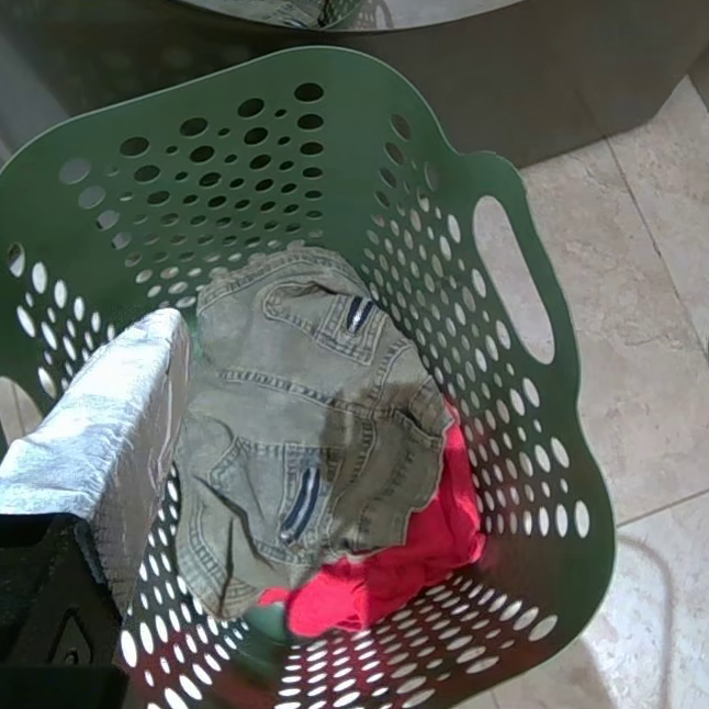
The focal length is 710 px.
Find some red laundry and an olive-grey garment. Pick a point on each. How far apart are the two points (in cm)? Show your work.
Red laundry: at (363, 588), depth ≈ 58.0 cm
Olive-grey garment: at (310, 443), depth ≈ 60.5 cm
Gap in the image plane ≈ 12.5 cm
Depth gap = 60.5 − 58.0 = 2.5 cm
Total distance = √(gap in the image plane² + depth gap²) = √(12.5² + 2.5²) = 12.7 cm
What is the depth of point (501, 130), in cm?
64.7
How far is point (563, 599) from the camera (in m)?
0.396
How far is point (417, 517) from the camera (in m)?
0.564
